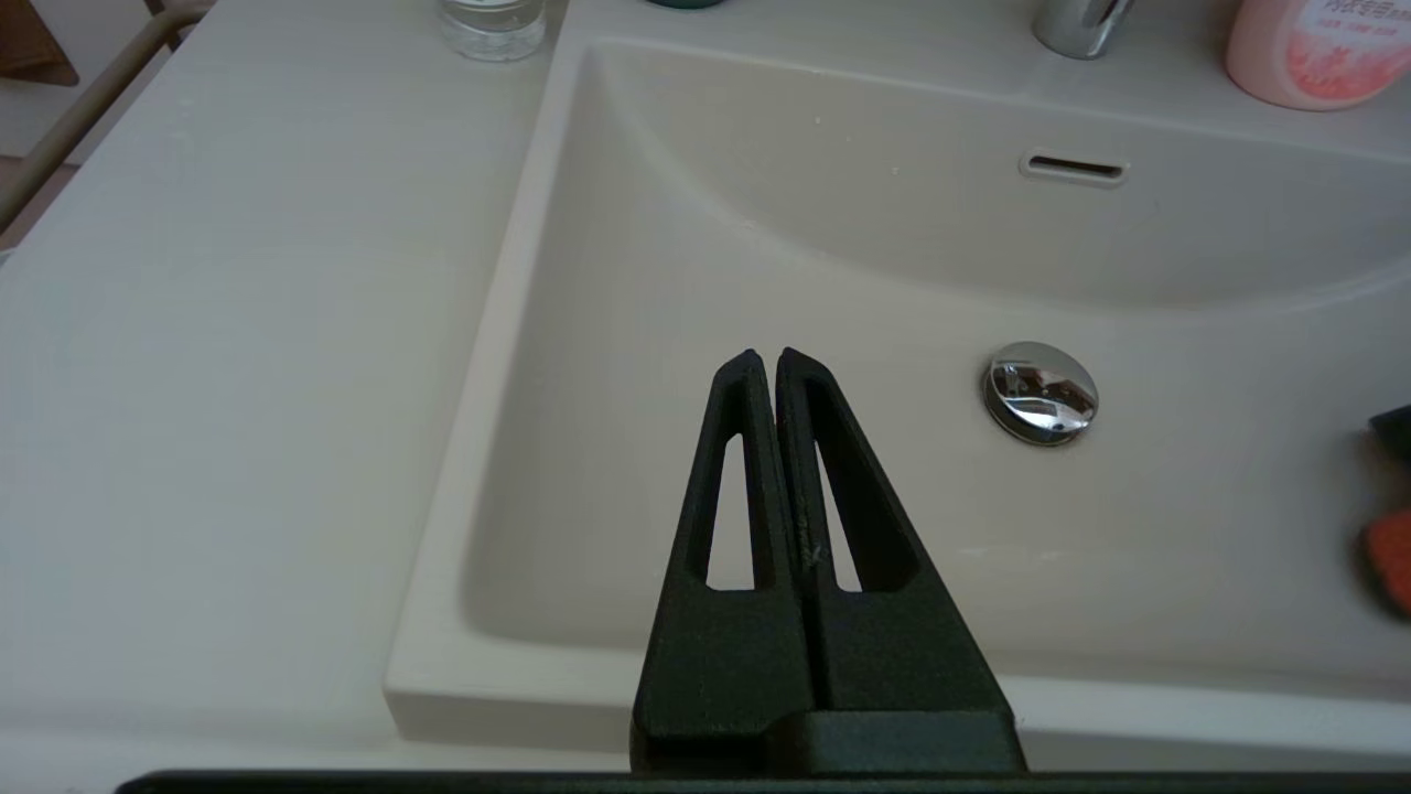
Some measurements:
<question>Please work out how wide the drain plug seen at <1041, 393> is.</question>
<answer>Approximately 0.068 m</answer>
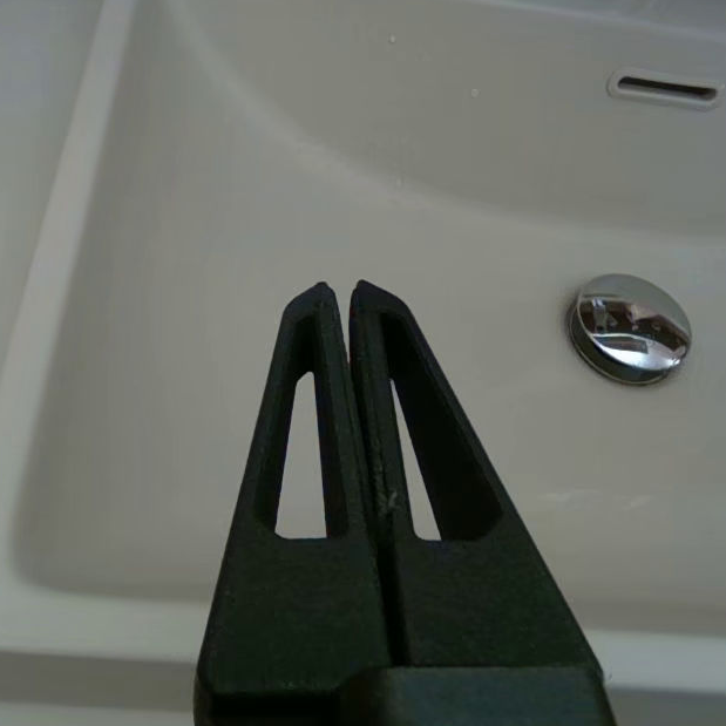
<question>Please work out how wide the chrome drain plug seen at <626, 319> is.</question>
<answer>Approximately 0.068 m</answer>
